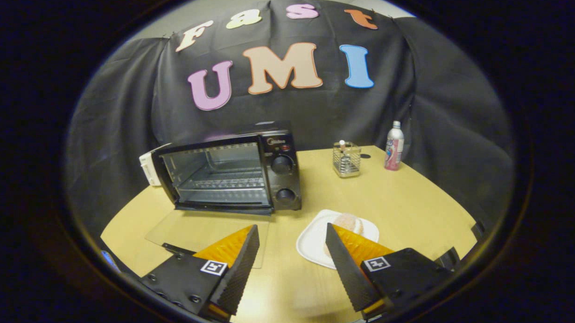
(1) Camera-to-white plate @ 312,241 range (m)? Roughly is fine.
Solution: Approximately 0.23 meters.
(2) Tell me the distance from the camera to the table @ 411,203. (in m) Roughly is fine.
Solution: Approximately 0.26 meters.
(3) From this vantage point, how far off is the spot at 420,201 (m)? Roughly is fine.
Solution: Approximately 0.26 meters.
